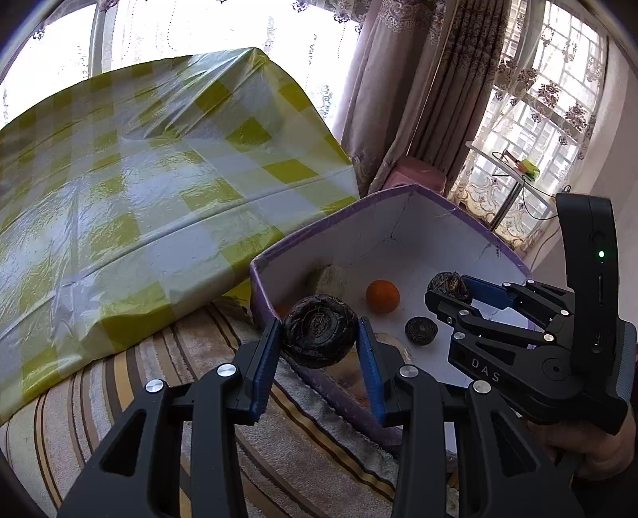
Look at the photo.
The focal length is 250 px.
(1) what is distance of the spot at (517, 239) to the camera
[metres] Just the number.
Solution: 1.394
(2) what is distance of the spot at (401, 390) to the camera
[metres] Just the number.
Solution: 0.071
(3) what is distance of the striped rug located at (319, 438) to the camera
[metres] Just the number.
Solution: 0.124
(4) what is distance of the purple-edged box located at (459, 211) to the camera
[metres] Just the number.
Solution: 0.334
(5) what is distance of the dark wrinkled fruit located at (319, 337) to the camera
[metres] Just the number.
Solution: 0.114
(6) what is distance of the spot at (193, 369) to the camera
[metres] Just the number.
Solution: 0.134
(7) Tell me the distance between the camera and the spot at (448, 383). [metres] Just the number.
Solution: 0.258
